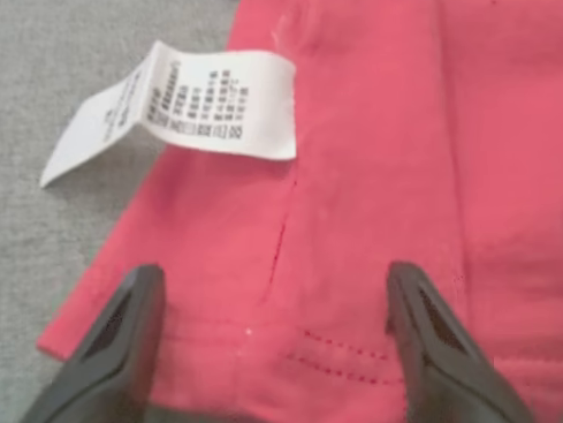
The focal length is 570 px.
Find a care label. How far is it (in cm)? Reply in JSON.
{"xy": [208, 99], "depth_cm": 12.3}
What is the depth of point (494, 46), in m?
0.159
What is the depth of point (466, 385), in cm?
7.7
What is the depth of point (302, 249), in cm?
11.1
